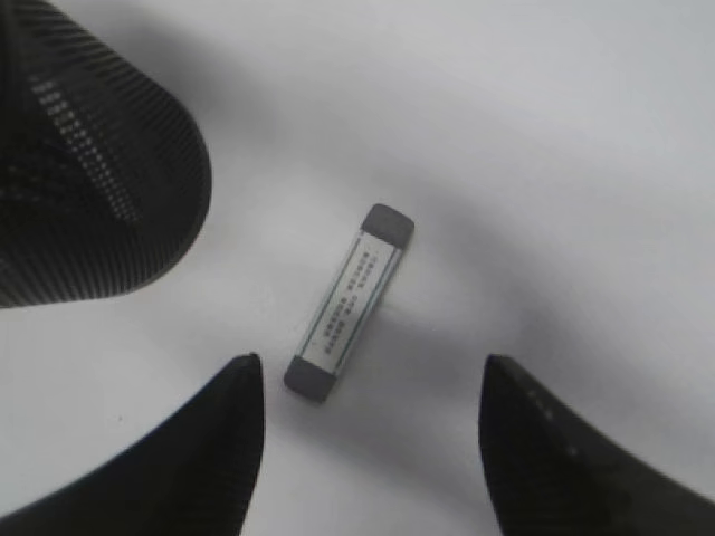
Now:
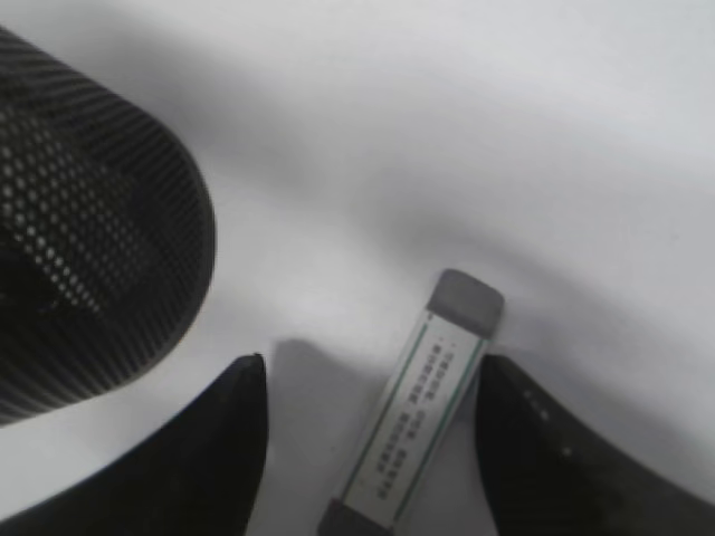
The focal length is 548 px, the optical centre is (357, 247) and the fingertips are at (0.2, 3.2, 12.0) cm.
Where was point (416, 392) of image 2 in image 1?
[352, 283]
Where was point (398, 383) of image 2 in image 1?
[339, 278]
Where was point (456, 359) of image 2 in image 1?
[378, 261]
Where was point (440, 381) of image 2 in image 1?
[368, 276]
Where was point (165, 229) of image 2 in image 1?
[179, 170]
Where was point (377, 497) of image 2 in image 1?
[324, 353]
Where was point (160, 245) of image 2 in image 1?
[175, 179]
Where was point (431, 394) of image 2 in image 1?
[362, 285]
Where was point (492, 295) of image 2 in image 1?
[405, 221]
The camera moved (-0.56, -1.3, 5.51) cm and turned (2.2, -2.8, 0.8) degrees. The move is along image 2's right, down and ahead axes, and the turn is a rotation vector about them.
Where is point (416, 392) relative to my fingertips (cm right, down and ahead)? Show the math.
Same point in image 1: (352, 283)
Lens distortion: small
Without the rotation = (352, 283) rotated by (-2.2, 2.8, -0.8) degrees = (379, 304)
Disparity in y = 304 − 392 = -88 px
Pixels from centre = 304 − 247 = 57 px
Depth = (focal length × move down − pixels from centre × move ahead) / disparity = (548 × (-1.3) − 57 × 5.51) / (-88) = (-712.4 − 314.07) / (-88) = -1026.47 / (-88) = 11.7 cm
Right of the camera = (x − centre x) × depth / focal length = (416 − 357) × 11.7 / 548 = 1.3 cm
Down from the camera = (y − centre y) × depth / focal length = (392 − 247) × 11.7 / 548 = 3.1 cm
Offset = (right, down, depth) − fingertips = (1.3, 3.1, 11.7) − (0.2, 3.2, 12.0) = (1.1, -0.1, -0.3) cm
Would the fingertips close on that exact spot? yes
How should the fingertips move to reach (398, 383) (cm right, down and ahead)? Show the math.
Same point in image 1: (339, 278)
Lens distortion: small
Without the rotation = (339, 278) rotated by (-2.2, 2.8, -0.8) degrees = (366, 299)
Disparity in y = 299 − 383 = -84 px
Pixels from centre = 299 − 247 = 52 px
Depth = (focal length × move down − pixels from centre × move ahead) / disparity = (548 × (-1.3) − 52 × 5.51) / (-84) = (-712.4 − 286.52) / (-84) = -998.92 / (-84) = 11.9 cm
Right of the camera = (x − centre x) × depth / focal length = (398 − 357) × 11.9 / 548 = 0.9 cm
Down from the camera = (y − centre y) × depth / focal length = (383 − 247) × 11.9 / 548 = 3.0 cm
Offset = (right, down, depth) − fingertips = (0.9, 3.0, 11.9) − (0.2, 3.2, 12.0) = (0.7, -0.2, -0.1) cm
Would the fingertips close on that exact spot? yes
